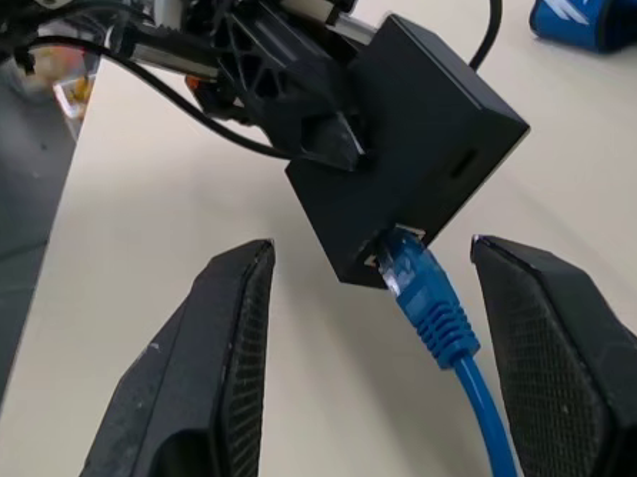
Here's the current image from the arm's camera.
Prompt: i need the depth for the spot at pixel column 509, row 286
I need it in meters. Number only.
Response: 0.089

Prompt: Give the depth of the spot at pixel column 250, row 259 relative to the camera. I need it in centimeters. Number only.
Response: 9.0

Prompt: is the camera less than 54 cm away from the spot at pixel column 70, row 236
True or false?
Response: true

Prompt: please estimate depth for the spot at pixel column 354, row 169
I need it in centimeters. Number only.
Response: 13.4

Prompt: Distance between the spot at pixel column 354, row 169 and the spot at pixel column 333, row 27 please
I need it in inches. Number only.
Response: 3.0

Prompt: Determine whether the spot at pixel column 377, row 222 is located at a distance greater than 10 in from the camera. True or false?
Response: false

